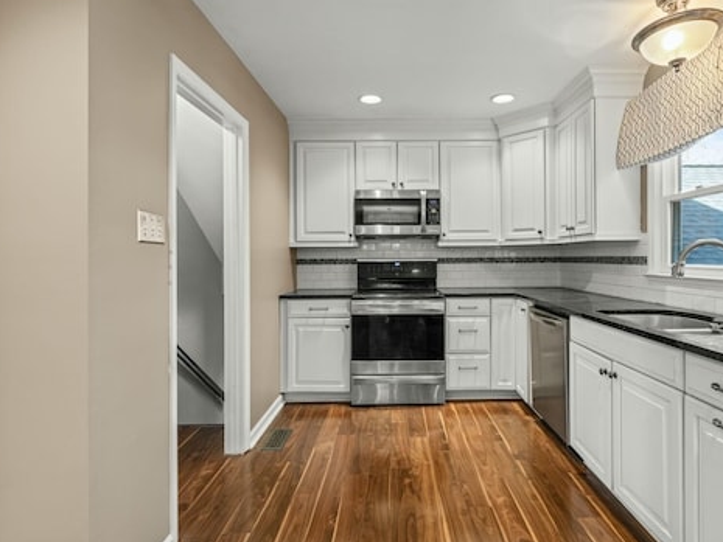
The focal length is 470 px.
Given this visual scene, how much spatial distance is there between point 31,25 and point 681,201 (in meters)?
3.20

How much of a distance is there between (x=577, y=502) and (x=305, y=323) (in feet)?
7.74

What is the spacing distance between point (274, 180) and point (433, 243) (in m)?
1.58

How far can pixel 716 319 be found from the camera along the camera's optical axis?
2.20 meters

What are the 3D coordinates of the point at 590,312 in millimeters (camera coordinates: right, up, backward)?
(1239, -225, -2461)

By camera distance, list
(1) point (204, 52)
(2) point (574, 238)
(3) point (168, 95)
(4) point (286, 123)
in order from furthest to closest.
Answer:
1. (4) point (286, 123)
2. (2) point (574, 238)
3. (1) point (204, 52)
4. (3) point (168, 95)

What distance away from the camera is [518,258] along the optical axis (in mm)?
4429

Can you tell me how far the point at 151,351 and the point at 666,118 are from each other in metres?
2.76

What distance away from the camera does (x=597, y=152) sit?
9.90 feet

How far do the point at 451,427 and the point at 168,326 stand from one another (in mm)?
2152

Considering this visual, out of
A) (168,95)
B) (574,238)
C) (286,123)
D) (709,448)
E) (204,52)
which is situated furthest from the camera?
(286,123)

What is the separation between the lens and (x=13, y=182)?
1.49 metres

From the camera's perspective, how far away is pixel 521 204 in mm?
3963

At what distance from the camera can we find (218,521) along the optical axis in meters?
2.29

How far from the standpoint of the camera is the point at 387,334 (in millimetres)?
3844

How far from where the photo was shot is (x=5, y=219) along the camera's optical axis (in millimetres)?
1491

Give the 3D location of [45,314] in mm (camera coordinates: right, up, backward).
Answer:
(-926, -126, -1488)

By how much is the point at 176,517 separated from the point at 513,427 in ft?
7.28

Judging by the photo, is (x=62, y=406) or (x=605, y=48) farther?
(x=605, y=48)

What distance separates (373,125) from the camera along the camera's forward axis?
417 cm

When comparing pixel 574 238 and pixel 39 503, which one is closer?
pixel 39 503

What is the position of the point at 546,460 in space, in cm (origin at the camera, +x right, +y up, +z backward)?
(111, -112, -275)

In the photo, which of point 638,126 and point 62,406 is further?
point 638,126
